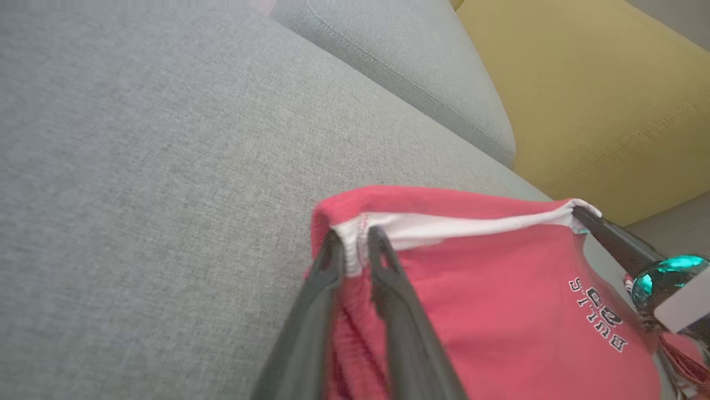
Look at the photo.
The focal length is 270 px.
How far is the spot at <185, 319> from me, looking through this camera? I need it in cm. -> 10 cm
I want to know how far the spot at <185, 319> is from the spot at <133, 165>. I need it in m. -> 0.07 m
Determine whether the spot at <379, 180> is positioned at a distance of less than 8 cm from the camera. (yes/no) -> no
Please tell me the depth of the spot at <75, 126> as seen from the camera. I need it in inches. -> 4 in
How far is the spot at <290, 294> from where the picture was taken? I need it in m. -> 0.12 m
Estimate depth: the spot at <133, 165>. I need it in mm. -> 113 mm
